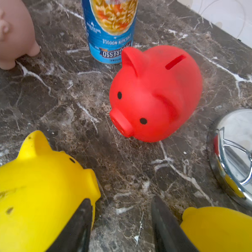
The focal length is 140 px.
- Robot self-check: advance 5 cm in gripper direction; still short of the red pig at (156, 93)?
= yes
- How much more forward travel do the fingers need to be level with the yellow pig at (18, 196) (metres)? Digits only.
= 0.007
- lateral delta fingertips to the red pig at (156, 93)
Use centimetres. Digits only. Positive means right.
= 3.1
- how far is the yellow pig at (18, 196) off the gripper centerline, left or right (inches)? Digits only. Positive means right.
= -3.0
